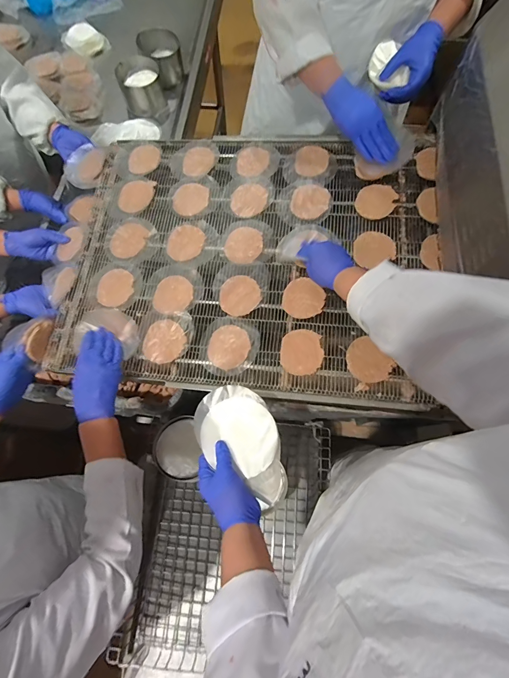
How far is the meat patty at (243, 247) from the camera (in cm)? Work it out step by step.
Endpoints: (223, 247), (263, 247)
Real span ≈ 8.7 cm
Span in the image = 263 − 223 = 40 px
Focal length ≈ 340 px
Depth = focal length × real span / span in the image = 340 × 8.7 / 40 = 73.9 cm
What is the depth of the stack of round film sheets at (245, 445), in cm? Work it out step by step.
Endpoints: (211, 391), (275, 506)
Real span ≈ 20.5 cm
Span in the image = √((275 − 211)² + (506 − 391)²) = 132 px
Depth = focal length × real span / span in the image = 340 × 20.5 / 132 = 52.8 cm
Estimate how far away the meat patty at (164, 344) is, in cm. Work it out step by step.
Endpoints: (165, 318), (165, 364)
Real span ≈ 9.2 cm
Span in the image = 364 − 318 = 46 px
Depth = focal length × real span / span in the image = 340 × 9.2 / 46 = 68.0 cm
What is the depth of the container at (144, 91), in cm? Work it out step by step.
Endpoints: (134, 55), (151, 119)
Real span ≈ 22.2 cm
Span in the image = √((151 − 134)² + (119 − 55)²) = 66 px
Depth = focal length × real span / span in the image = 340 × 22.2 / 66 = 114.4 cm
